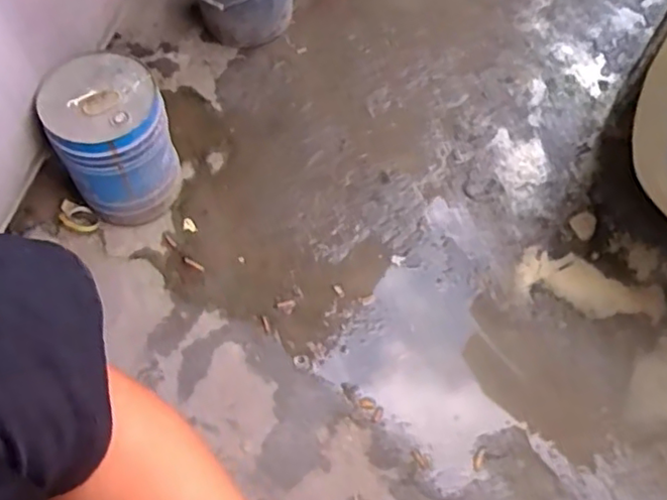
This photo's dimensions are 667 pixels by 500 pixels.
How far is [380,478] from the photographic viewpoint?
4.786 feet

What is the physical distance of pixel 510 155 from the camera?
185.4cm

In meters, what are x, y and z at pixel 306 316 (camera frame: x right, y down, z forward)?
(-0.071, 0.171, 1.627)

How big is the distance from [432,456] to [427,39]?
4.189 ft

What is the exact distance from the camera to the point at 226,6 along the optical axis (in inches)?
69.92

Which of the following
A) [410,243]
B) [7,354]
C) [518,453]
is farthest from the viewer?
[410,243]

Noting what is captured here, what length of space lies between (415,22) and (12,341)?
1985 millimetres

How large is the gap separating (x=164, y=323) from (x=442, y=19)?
1309 millimetres

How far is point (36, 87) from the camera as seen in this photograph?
1384mm

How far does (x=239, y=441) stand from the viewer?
1463 mm

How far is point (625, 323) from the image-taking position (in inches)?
66.17

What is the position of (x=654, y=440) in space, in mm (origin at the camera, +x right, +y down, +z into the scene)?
(768, 457, 1565)

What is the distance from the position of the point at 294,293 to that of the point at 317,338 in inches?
5.18

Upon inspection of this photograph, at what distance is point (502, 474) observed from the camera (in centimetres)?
150.5

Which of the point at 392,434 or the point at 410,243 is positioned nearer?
the point at 392,434

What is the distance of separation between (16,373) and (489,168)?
5.484 feet

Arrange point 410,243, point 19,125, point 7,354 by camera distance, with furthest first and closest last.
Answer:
point 410,243, point 19,125, point 7,354

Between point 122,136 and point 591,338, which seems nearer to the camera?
point 122,136

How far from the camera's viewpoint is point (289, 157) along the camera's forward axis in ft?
5.975

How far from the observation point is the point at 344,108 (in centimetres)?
192.9

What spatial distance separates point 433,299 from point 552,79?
0.833 m

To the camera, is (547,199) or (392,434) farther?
(547,199)

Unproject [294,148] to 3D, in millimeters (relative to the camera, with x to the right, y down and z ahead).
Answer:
(-117, -298, 1846)
